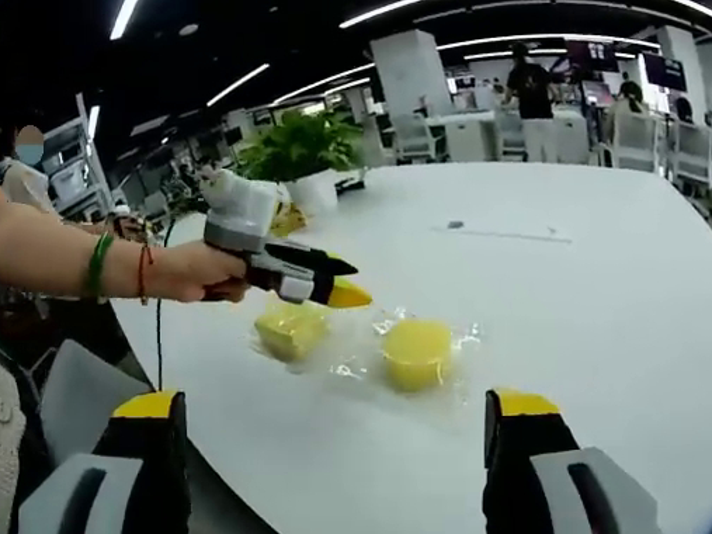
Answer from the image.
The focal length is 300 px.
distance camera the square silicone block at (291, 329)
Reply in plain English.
The square silicone block at (291, 329) appears at a camera distance of 36.8 centimeters.
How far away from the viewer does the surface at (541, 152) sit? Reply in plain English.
The surface at (541, 152) sits 229.7 centimeters from the camera.
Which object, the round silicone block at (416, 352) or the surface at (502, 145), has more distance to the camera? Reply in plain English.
Of the round silicone block at (416, 352) and the surface at (502, 145), the more remote from the camera is the surface at (502, 145).
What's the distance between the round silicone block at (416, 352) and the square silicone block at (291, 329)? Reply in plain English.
In the real scene, the round silicone block at (416, 352) and the square silicone block at (291, 329) are separated by 16.3 centimeters, point to point.
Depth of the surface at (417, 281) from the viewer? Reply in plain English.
From where the picture was taken, the surface at (417, 281) is about 46.6 centimeters away.
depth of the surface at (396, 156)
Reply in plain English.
The camera is separated from the surface at (396, 156) by 370.4 centimeters.
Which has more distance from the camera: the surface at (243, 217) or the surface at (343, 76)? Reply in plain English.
Checking the surface at (343, 76) against the surface at (243, 217), the farther from the camera turns out to be the surface at (343, 76).
